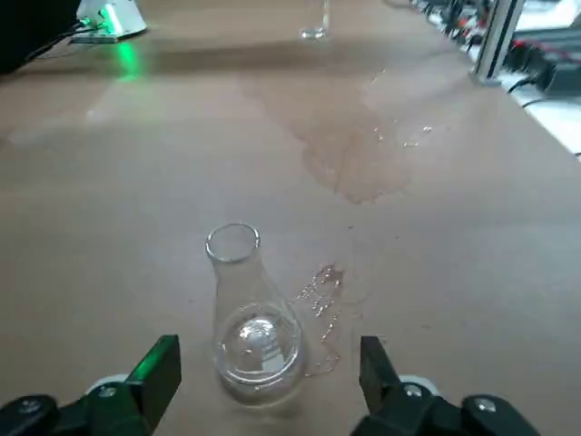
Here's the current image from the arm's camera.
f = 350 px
Is the gripper's aim off the conical flask seen at column 259, row 351 by no more than 0.04 m? (Y/N)
N
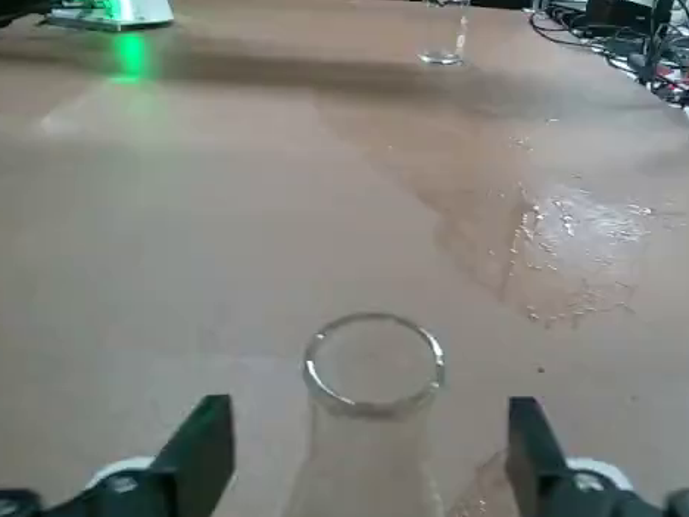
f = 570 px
Is the gripper's aim off the conical flask seen at column 365, row 503 by no more than 0.04 m? (Y/N)
N
